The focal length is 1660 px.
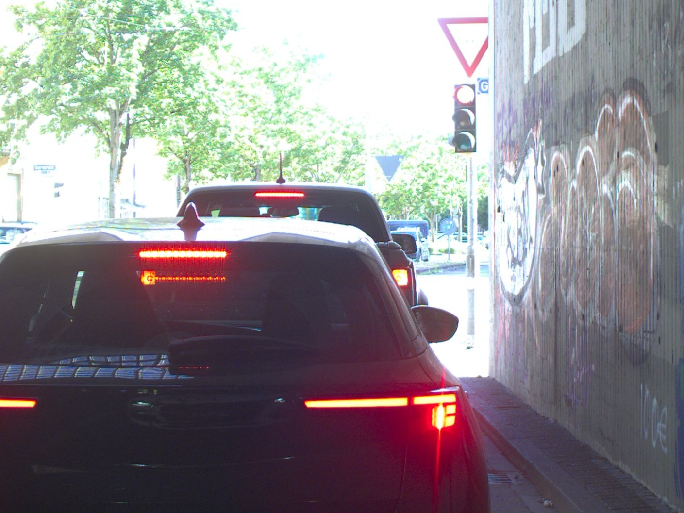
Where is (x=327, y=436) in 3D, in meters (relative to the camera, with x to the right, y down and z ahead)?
(-0.04, 0.46, 4.29)

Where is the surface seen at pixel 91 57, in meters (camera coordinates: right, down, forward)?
(-9.01, -7.12, 59.94)

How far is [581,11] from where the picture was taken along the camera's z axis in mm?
11347

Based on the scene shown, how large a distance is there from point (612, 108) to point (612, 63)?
0.28 metres

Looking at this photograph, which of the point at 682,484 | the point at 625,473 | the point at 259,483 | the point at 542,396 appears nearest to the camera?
the point at 259,483

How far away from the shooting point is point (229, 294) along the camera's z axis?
475 cm

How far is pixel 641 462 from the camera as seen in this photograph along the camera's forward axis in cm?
941

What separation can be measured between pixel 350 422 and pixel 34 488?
2.77 ft

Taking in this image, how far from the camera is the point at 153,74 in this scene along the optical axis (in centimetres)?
5747

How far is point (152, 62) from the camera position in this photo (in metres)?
54.3

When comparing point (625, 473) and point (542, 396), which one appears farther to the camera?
point (542, 396)

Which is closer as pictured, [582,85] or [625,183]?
[625,183]

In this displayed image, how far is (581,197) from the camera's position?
11.4 m

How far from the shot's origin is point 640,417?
9.44m

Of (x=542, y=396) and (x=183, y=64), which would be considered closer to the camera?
(x=542, y=396)

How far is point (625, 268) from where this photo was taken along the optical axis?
986cm

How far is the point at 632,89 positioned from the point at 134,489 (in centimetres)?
597

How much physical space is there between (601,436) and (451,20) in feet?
31.0

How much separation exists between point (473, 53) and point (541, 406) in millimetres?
7237

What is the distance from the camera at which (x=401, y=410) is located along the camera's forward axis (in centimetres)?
440

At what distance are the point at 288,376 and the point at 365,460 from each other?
30 cm

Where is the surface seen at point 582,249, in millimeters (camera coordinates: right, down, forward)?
(1646, -50, 11402)

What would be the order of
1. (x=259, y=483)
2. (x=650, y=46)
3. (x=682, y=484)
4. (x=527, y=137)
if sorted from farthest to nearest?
(x=527, y=137)
(x=650, y=46)
(x=682, y=484)
(x=259, y=483)
